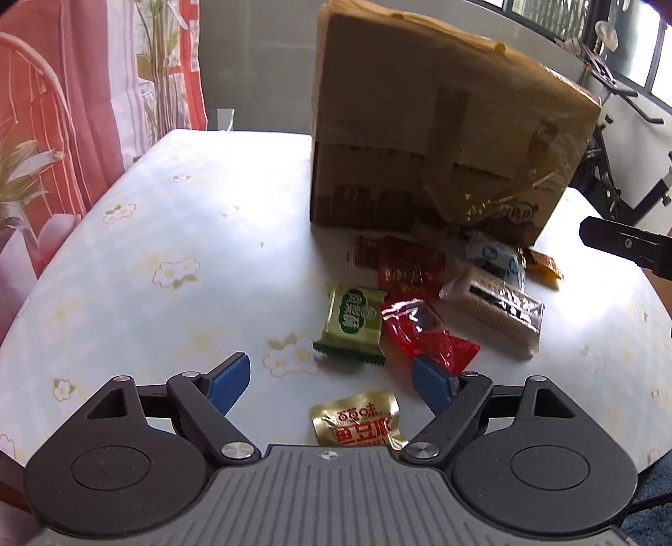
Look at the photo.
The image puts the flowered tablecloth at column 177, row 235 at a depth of 11.6 in.
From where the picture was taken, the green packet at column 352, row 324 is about 8.8 in away.
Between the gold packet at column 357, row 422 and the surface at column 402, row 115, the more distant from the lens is the surface at column 402, row 115.
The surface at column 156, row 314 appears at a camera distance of 9.0 in.
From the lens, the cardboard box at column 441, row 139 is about 9.6 in away.
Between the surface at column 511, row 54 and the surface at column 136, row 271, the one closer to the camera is the surface at column 511, row 54.
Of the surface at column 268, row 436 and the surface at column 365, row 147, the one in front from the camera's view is the surface at column 268, row 436.
